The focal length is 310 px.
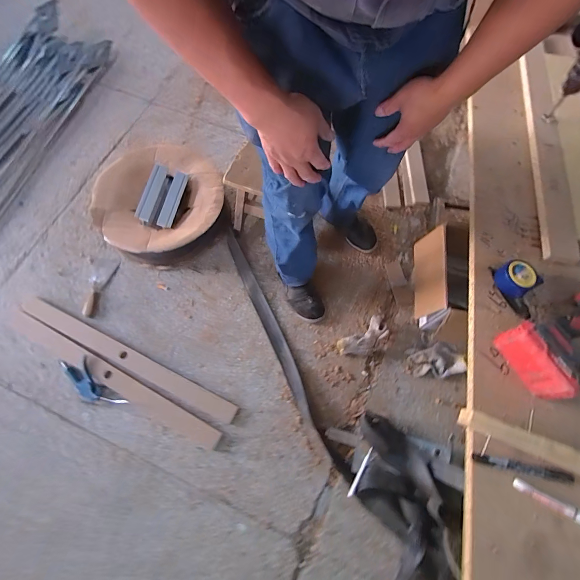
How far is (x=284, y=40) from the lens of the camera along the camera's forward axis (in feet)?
1.32

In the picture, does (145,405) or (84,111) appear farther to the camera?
(84,111)

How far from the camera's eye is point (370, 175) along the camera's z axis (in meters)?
0.67

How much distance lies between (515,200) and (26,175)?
1.58 metres

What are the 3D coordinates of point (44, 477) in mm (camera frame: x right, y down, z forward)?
(-657, 506, 840)

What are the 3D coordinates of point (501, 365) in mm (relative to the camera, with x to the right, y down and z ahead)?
(352, 126, 511)

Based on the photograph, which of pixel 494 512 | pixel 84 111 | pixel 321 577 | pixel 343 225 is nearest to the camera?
pixel 494 512

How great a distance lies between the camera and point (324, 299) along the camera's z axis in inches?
39.60

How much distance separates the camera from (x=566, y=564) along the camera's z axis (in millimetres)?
418

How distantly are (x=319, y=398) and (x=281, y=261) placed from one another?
0.41 metres

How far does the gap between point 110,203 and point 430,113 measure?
0.96 m

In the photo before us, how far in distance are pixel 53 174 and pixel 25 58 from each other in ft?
2.01

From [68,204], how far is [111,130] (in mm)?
353

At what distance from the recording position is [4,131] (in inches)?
50.50

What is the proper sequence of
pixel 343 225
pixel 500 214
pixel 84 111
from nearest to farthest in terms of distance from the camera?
pixel 500 214 < pixel 343 225 < pixel 84 111

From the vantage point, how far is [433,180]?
114.0 centimetres

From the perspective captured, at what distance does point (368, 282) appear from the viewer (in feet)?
3.36

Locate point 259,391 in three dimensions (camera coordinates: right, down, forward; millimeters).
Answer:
(-88, 299, 917)

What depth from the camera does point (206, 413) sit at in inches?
35.23

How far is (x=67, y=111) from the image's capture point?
4.307 feet

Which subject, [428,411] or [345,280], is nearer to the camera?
[428,411]

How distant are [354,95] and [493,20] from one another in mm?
175

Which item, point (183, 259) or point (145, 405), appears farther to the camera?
point (183, 259)
